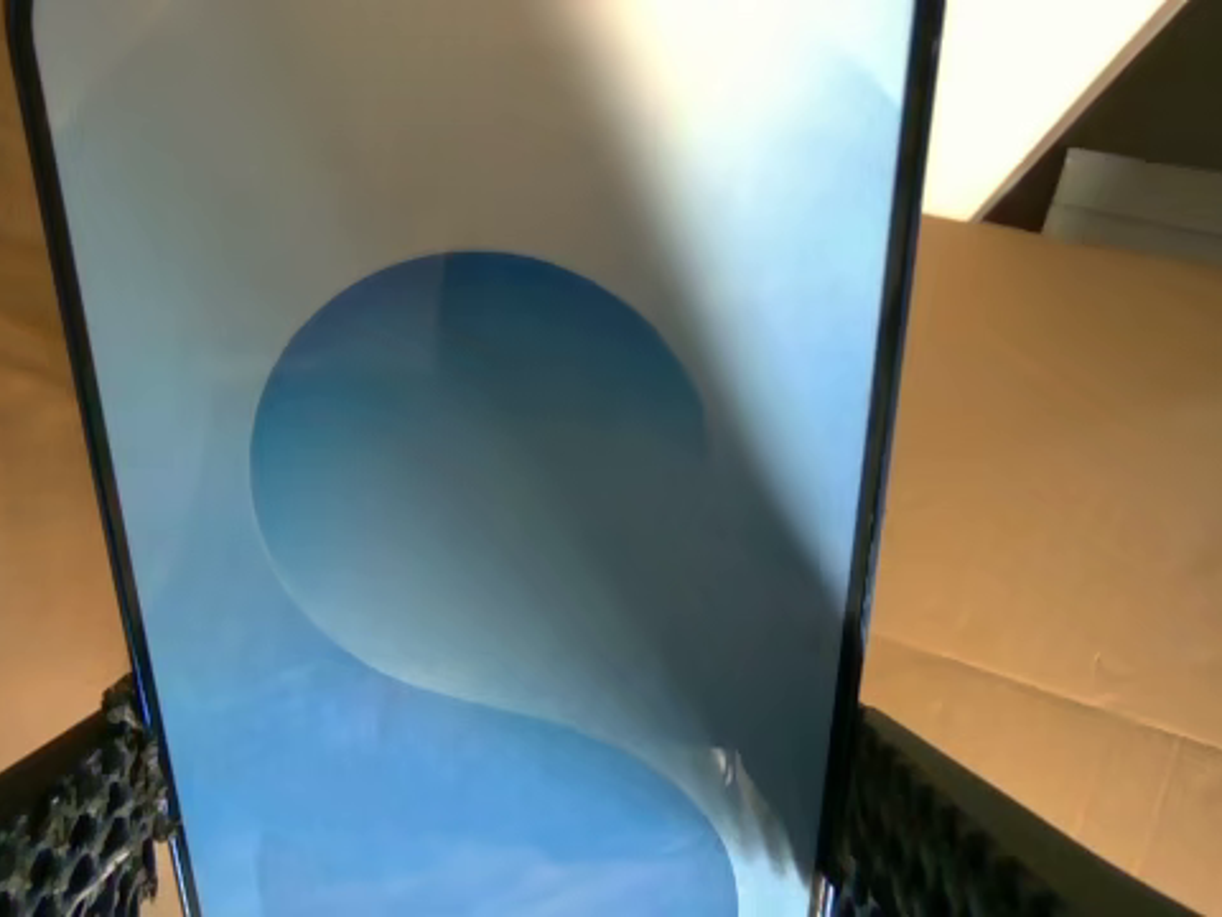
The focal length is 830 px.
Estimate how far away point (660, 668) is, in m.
0.09
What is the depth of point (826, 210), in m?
0.07
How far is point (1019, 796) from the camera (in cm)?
74.4
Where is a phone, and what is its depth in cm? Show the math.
Location: (479, 245)
Opposite edges: (92, 458), (884, 458)
Size in pixels = 884 - 92 = 792 px
True size ≈ 7.7 cm
Depth = focal length × true size / size in pixels = 830 × 7.7 / 792 = 8.1 cm
